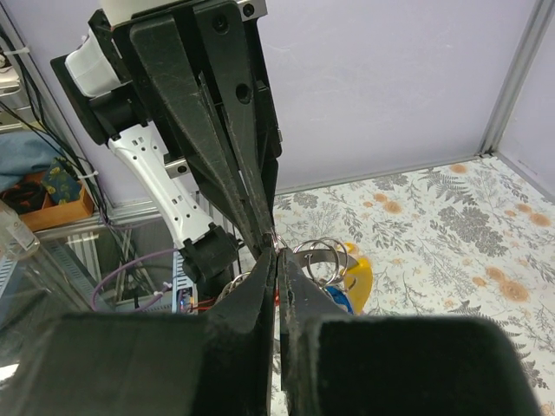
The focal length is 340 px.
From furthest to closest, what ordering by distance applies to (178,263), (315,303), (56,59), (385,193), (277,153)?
(385,193), (178,263), (56,59), (277,153), (315,303)

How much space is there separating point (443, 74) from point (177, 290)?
74.9cm

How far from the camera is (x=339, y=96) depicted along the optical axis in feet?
2.499

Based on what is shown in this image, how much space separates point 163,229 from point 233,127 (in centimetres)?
68.3

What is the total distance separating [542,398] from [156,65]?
0.620m

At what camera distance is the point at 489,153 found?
36.61 inches

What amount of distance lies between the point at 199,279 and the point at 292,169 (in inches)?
16.83

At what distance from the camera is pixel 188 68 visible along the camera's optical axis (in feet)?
0.531

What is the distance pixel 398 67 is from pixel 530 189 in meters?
0.421

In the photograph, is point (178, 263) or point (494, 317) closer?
point (494, 317)

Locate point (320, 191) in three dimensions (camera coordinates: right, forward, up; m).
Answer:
(0.097, 0.826, 0.050)

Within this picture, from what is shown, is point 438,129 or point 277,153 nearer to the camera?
point 277,153

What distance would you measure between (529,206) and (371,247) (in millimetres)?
381

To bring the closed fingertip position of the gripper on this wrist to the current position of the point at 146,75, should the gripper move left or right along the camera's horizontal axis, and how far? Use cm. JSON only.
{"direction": "left", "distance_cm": 6.8}

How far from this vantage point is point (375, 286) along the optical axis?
620mm

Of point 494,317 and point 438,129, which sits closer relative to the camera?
point 494,317

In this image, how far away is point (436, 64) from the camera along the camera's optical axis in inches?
29.77

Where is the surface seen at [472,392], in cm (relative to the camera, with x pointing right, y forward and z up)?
(1.7, 3.0, -1.6)

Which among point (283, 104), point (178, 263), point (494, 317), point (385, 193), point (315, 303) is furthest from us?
point (385, 193)

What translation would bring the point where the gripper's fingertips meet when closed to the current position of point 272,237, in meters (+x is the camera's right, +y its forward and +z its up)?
(-0.003, 0.020, 0.006)

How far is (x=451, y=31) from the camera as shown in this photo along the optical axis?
711 mm

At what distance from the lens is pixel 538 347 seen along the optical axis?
0.519 metres

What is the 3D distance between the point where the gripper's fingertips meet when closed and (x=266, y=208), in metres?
0.030

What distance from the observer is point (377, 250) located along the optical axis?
0.682m

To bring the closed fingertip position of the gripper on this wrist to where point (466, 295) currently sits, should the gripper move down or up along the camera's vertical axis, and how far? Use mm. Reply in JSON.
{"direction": "down", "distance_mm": 129}

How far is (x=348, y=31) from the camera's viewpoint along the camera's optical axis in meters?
0.672

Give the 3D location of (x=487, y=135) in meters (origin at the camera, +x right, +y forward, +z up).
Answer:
(0.563, 0.913, 0.207)
